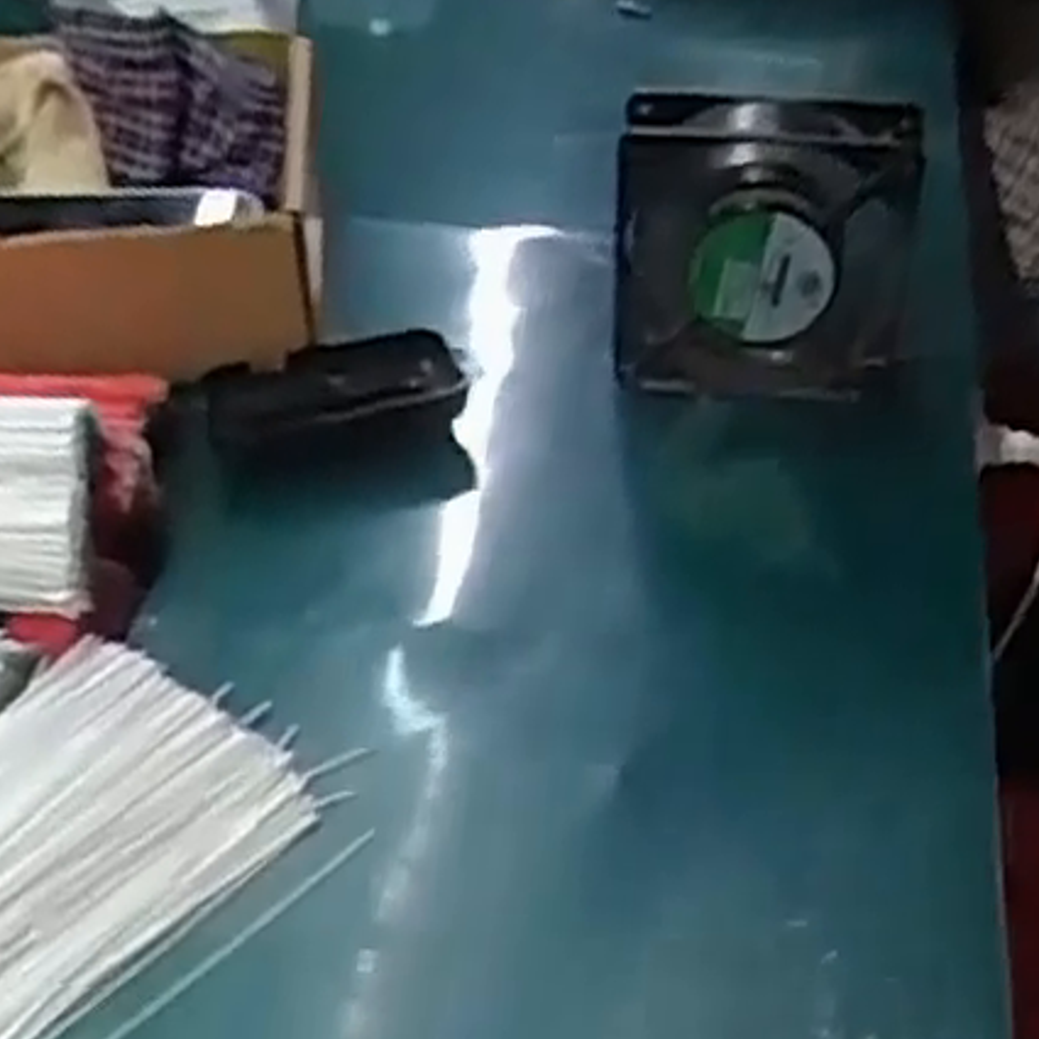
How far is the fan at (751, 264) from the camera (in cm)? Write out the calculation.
Edge pixels: (614, 232), (914, 232)
True size ~ 12.4 cm
Size in pixels = 914 - 614 = 300 px
Focal length ~ 1650 px
Distance from the camera = focal length * true size / size in pixels = 1650 * 12.4 / 300 = 68.2 cm
